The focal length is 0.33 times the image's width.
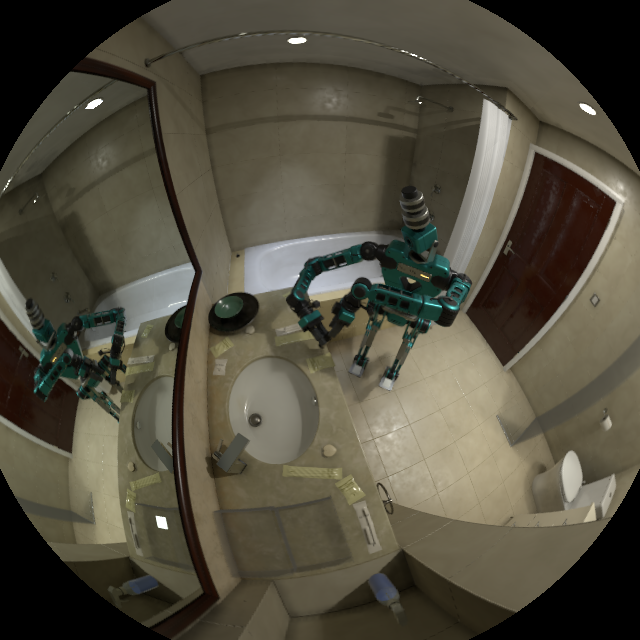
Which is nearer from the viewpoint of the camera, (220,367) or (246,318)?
(220,367)

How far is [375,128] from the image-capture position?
135.6cm

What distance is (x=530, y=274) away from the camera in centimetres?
119.7

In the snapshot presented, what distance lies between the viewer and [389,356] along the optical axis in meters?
1.829

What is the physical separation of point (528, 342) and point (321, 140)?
265.5cm

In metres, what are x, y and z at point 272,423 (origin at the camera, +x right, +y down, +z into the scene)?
(-0.208, 0.452, 0.838)

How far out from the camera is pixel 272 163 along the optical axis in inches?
57.39

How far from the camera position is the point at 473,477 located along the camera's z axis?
1.036 m

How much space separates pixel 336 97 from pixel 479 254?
1904 millimetres

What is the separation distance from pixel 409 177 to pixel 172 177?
221.0cm

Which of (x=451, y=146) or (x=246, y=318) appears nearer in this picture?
(x=246, y=318)

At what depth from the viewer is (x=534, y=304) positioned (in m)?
1.213

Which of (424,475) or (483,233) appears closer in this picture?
(424,475)

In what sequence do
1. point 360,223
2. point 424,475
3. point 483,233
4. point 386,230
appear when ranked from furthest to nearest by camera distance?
point 386,230 > point 360,223 > point 483,233 > point 424,475

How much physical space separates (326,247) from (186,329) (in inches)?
70.29

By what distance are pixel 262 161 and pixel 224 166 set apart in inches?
13.03

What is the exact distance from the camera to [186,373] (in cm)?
65.2

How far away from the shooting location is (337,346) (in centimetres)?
190.6

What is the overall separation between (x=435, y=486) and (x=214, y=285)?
2.121 m

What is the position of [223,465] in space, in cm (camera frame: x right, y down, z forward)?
(-29.8, 44.9, 50.1)

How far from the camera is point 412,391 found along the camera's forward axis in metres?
1.596

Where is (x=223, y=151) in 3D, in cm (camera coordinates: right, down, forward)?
(-79.9, -139.5, 124.1)

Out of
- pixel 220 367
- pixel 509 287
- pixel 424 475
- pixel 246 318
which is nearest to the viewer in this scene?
pixel 220 367
